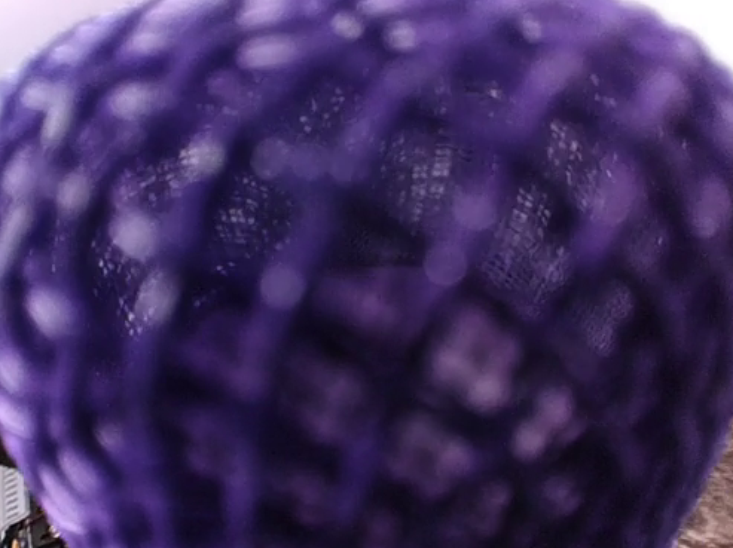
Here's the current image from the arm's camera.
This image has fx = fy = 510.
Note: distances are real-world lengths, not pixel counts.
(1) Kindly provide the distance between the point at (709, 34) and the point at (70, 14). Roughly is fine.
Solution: Around 70 cm.
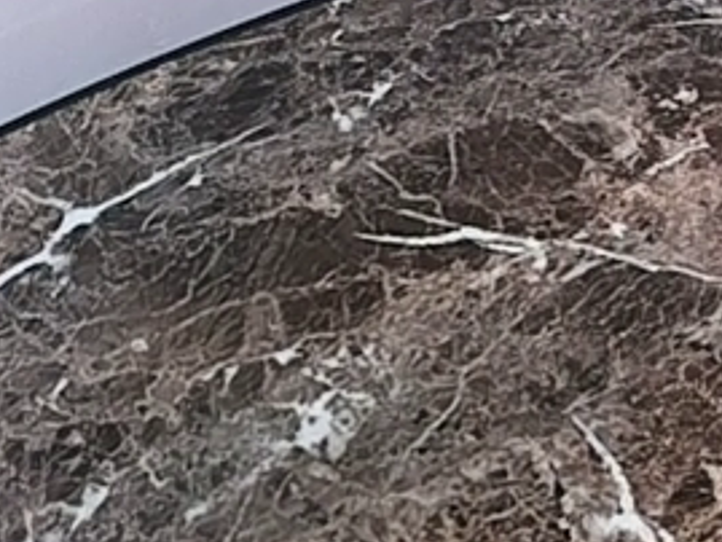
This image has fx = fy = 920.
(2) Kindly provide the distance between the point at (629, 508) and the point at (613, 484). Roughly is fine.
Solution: Around 1 cm.
